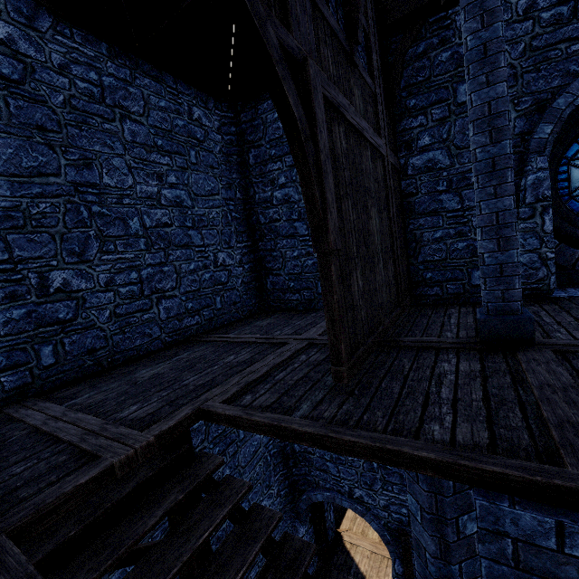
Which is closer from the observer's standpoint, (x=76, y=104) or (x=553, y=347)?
(x=553, y=347)

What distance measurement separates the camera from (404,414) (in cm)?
239

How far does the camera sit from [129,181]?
5547 millimetres

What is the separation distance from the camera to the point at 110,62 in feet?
17.7

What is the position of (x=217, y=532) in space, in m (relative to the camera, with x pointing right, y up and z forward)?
(-1.67, -5.65, 6.73)

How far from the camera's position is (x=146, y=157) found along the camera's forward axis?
586cm

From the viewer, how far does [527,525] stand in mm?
1563

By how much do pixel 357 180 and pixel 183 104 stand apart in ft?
17.7

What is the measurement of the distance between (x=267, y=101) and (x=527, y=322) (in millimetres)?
7715

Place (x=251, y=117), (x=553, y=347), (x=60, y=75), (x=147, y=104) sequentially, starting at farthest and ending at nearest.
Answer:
(x=251, y=117) > (x=147, y=104) > (x=60, y=75) > (x=553, y=347)

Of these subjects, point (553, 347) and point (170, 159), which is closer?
point (553, 347)

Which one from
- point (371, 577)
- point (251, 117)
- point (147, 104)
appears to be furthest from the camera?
point (371, 577)

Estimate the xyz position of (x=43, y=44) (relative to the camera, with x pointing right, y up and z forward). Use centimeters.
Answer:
(-384, 383, 453)

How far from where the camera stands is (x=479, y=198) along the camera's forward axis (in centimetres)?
344

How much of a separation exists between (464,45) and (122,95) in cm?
573

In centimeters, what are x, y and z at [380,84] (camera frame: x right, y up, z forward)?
(160, 360, 509)

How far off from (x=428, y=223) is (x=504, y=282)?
3114 millimetres

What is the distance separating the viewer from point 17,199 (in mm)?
4141

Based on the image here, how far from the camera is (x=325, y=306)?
2.82 meters

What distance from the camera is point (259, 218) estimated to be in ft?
27.4

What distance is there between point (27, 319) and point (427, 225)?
23.8ft

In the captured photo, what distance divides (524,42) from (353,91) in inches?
151

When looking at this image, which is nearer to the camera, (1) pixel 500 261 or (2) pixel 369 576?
(1) pixel 500 261
